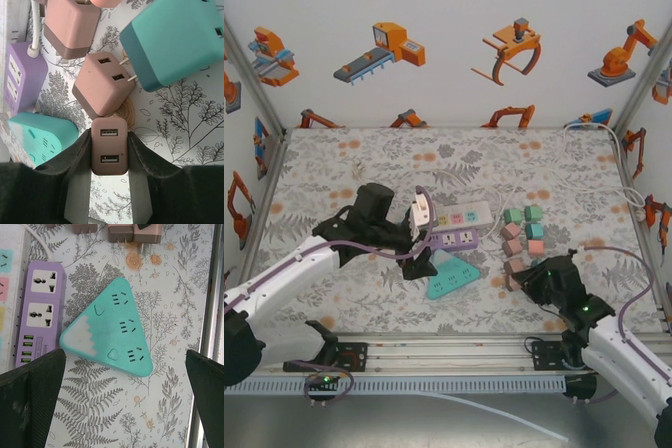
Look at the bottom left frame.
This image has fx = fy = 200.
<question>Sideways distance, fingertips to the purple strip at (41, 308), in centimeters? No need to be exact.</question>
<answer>12 cm left</answer>
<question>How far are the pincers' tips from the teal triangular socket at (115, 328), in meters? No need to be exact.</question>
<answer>roughly 0.13 m</answer>
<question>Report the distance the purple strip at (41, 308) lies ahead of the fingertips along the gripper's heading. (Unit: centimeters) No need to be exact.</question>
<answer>roughly 11 cm</answer>
